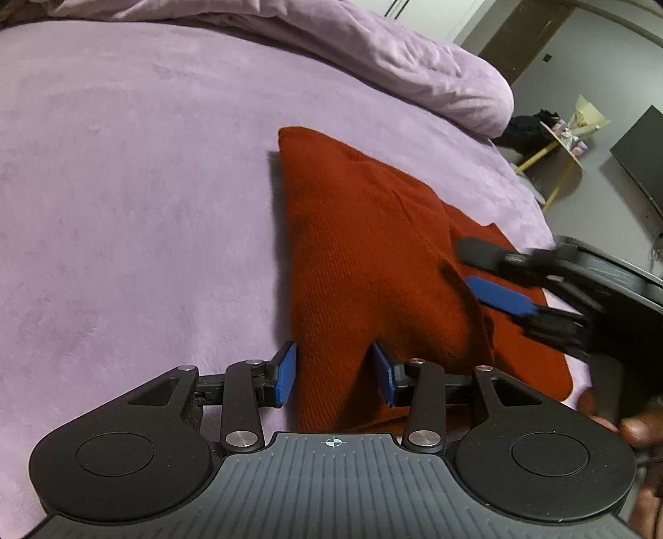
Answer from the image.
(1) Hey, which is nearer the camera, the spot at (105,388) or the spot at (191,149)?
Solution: spot at (105,388)
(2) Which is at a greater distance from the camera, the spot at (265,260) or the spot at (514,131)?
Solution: spot at (514,131)
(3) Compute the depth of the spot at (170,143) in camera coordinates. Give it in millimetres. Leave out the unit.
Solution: 231
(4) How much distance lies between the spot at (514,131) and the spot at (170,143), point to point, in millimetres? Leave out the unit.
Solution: 2486
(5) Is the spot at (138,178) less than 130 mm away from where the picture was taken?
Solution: nope
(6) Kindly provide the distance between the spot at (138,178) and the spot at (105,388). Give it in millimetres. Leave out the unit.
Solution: 158
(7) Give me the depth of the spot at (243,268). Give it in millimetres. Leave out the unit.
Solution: 198
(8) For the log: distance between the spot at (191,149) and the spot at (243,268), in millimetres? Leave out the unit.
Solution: 132
